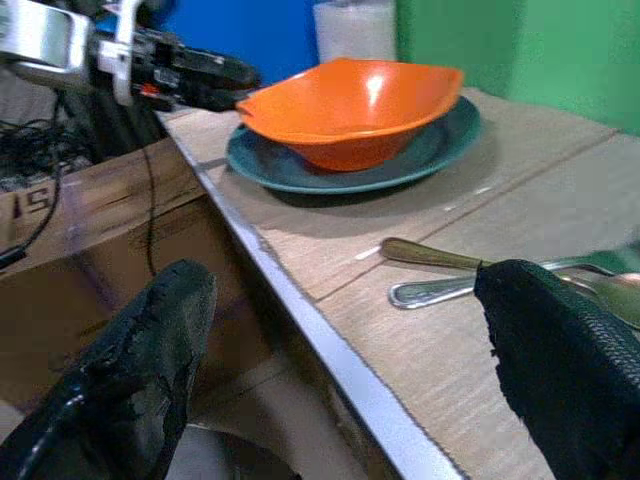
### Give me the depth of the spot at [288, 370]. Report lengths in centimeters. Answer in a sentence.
From the lens, the spot at [288, 370] is about 94.9 cm away.

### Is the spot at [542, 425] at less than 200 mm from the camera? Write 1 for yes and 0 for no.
1

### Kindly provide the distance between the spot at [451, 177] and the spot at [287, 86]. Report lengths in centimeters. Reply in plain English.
Straight-line distance, the spot at [451, 177] to the spot at [287, 86]: 19.2 cm.

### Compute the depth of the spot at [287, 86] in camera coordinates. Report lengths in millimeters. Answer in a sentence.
The camera is separated from the spot at [287, 86] by 412 mm.

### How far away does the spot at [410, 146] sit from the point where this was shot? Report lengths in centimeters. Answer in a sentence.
Looking through the camera, the spot at [410, 146] is about 37.2 cm away.

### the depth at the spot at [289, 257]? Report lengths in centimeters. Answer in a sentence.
The spot at [289, 257] is at a depth of 29.4 cm.

